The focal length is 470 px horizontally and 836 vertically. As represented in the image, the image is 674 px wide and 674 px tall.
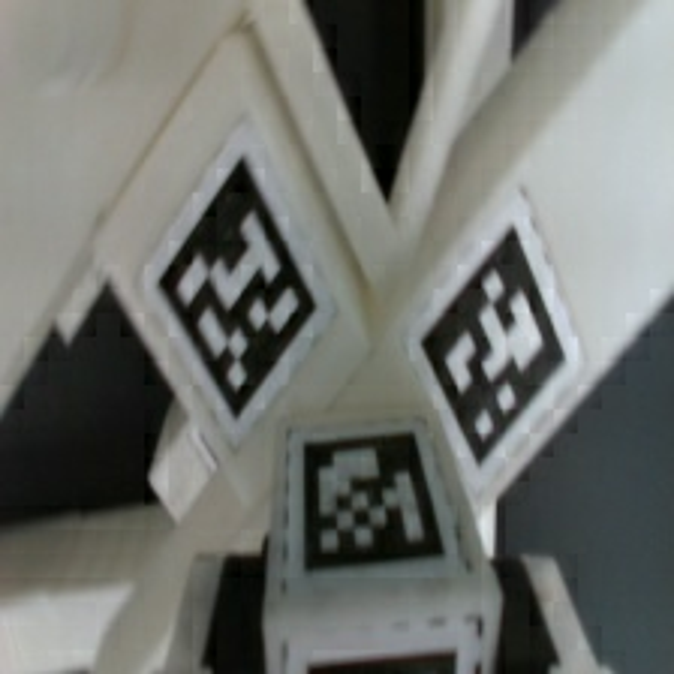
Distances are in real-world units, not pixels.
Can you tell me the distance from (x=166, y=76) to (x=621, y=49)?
3.28 inches

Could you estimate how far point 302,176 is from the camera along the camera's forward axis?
3.63 inches

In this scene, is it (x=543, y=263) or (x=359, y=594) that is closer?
(x=359, y=594)

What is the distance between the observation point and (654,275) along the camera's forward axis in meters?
0.096

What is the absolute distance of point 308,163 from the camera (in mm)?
95

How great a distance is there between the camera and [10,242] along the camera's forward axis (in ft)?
0.295

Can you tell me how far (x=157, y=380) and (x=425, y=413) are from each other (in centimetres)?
13.5

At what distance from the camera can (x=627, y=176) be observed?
92 mm

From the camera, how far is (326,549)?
0.066 meters

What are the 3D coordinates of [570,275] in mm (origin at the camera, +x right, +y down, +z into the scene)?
(46, -6, 95)

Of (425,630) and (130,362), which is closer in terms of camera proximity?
(425,630)

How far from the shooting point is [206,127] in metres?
0.087

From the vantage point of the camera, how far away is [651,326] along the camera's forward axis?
0.192 meters

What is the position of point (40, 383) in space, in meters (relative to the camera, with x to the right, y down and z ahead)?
(-0.123, 0.012, 0.194)

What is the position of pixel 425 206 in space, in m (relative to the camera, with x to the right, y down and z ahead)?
(0.018, -0.015, 0.101)

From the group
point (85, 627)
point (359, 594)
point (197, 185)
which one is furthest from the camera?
point (85, 627)

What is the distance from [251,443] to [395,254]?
38mm

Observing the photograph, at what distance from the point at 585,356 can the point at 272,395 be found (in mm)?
65

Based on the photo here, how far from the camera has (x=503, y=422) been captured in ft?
0.330

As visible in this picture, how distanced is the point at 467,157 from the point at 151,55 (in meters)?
0.065

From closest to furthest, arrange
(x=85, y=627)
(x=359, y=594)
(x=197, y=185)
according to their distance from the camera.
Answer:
1. (x=359, y=594)
2. (x=197, y=185)
3. (x=85, y=627)

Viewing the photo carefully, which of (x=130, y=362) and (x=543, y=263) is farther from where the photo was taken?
(x=130, y=362)

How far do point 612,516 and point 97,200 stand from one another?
0.214m
